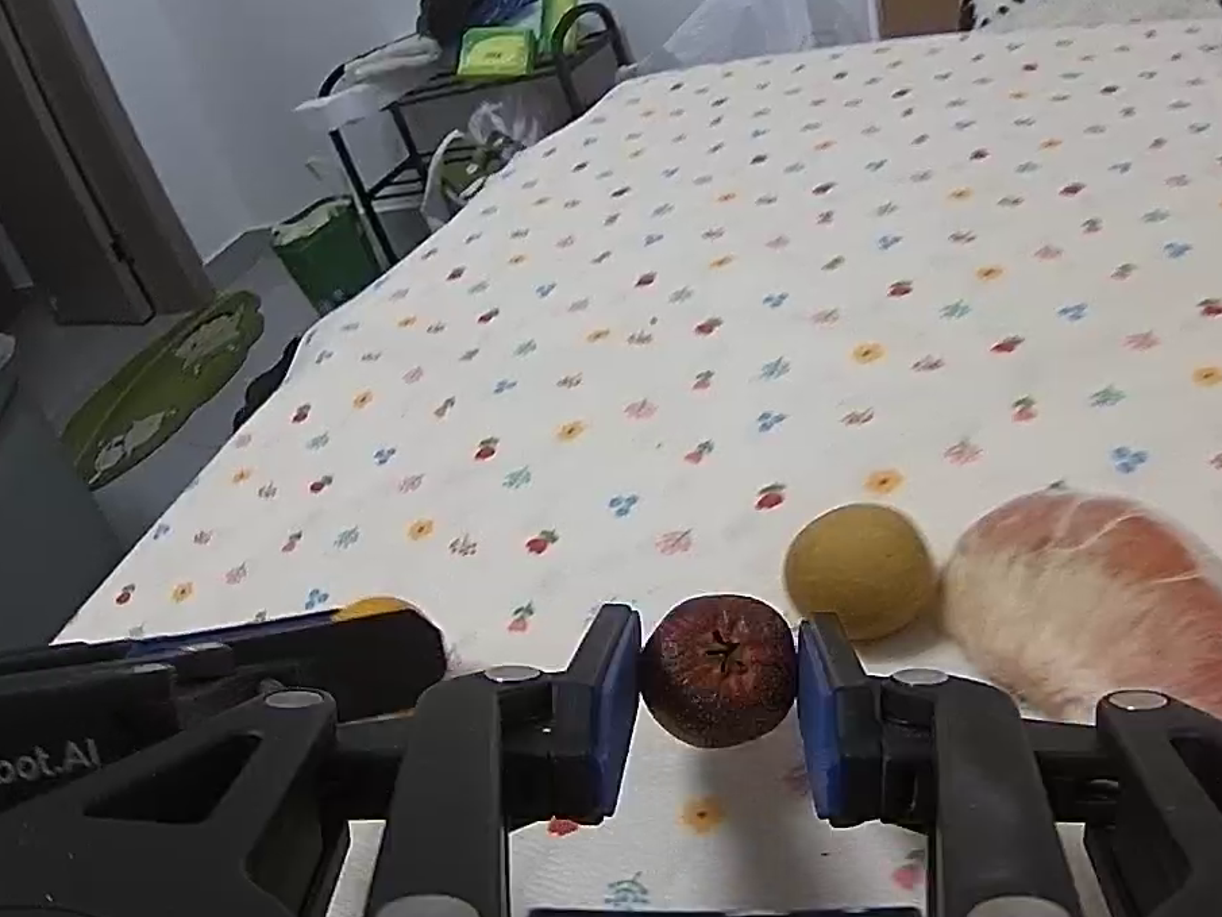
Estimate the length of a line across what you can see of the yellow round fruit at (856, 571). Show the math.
True size ≈ 2.6 cm
Opposite edges: (829, 511), (887, 636)
Apparent size = √((887 - 829)² + (636 - 511)²) = 138 px
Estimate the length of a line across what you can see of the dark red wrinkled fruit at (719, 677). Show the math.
True size ≈ 2.1 cm
Opposite edges: (719, 594), (719, 748)
Apparent size = 748 - 594 = 154 px
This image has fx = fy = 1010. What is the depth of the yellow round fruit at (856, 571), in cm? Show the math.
Depth = focal length · true size / apparent size = 1010 · 2.6 / 138 = 19.0 cm
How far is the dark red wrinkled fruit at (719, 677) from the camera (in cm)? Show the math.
Depth = focal length · true size / apparent size = 1010 · 2.1 / 154 = 13.8 cm
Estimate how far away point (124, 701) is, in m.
0.11
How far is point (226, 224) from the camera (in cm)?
256.2
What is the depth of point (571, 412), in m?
0.28
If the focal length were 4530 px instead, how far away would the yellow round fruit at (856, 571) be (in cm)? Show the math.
Depth = focal length · true size / apparent size = 4530 · 2.6 / 138 = 85.3 cm
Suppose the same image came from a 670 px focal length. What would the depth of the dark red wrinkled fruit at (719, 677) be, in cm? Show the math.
Depth = focal length · true size / apparent size = 670 · 2.1 / 154 = 9.1 cm
